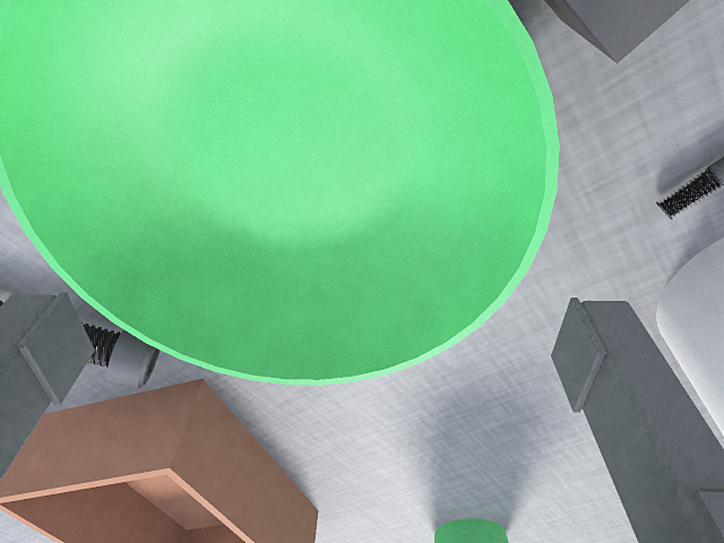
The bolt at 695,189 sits 5.2 inches from the gripper's fingertips.
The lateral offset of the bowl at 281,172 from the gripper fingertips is 0.8 inches to the left.
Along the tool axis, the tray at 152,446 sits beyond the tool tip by 1.9 inches.
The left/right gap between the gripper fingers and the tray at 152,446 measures 3.3 inches to the left.
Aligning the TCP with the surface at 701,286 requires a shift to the right.
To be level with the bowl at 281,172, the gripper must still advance 2.9 inches.
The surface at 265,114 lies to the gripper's left.
